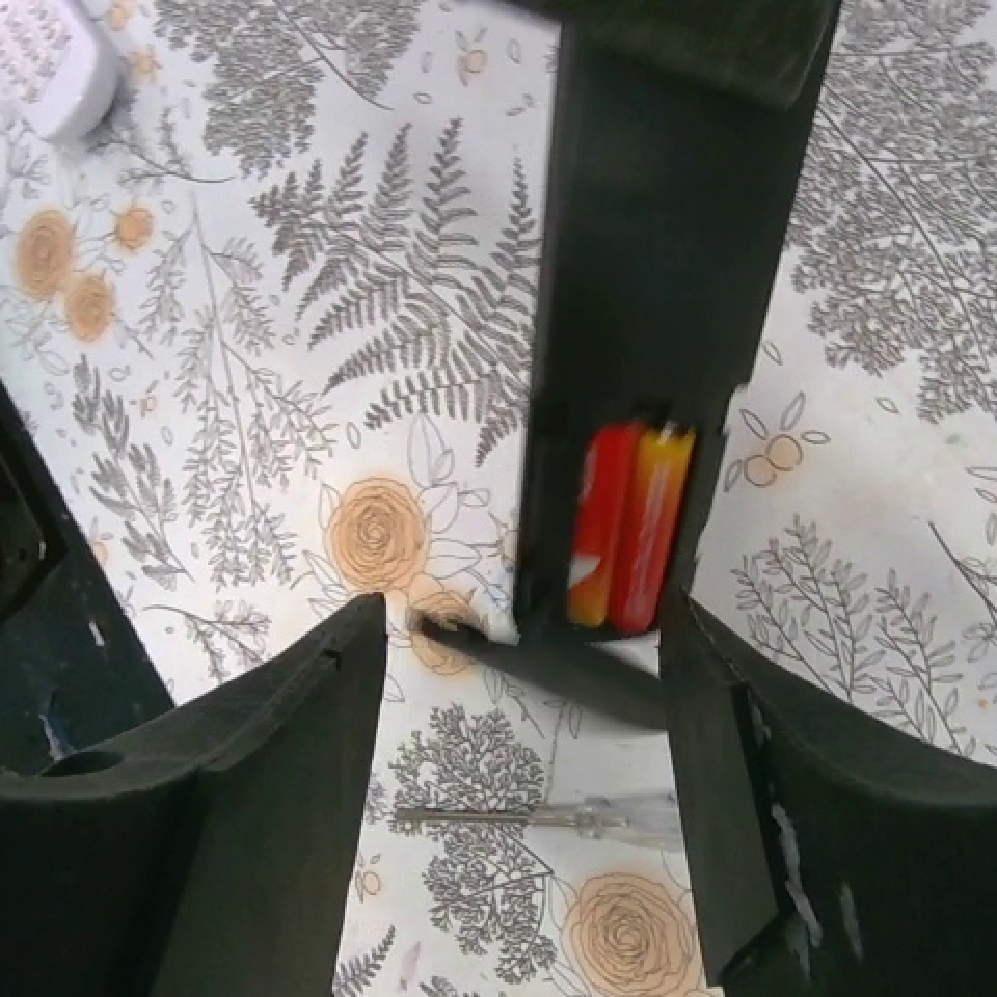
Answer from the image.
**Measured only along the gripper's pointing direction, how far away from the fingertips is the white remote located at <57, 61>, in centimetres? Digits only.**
25.9

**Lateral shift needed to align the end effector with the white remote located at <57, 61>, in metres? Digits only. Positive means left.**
0.188

